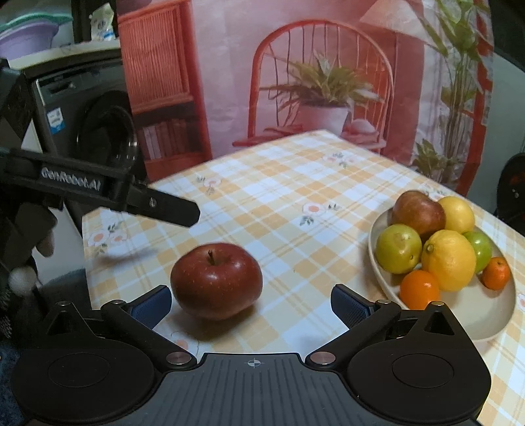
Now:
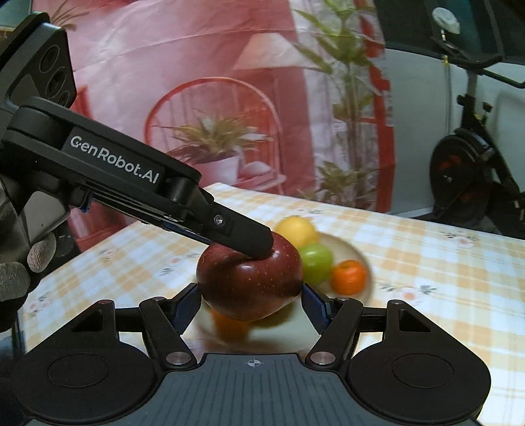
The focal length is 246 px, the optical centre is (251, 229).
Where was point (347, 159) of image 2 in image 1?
[442, 144]
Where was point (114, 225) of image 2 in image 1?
[195, 152]
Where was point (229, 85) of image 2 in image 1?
[353, 35]
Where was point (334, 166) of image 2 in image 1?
[430, 147]
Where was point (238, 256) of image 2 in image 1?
moved
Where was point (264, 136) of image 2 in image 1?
[377, 97]
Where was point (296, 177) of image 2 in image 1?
[395, 146]
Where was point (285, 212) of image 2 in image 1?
[414, 183]
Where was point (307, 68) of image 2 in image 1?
[427, 44]
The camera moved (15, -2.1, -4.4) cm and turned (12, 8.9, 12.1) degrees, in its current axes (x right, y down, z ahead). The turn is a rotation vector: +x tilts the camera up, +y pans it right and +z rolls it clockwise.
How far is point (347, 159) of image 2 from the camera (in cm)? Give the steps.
Match in image 1: (442, 144)
Lens distortion: too large to triangulate
Estimated depth ≈ 81.5 cm
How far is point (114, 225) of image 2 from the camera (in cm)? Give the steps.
Match in image 1: (195, 152)
Lens distortion: too large to triangulate
Estimated depth ≈ 69.3 cm
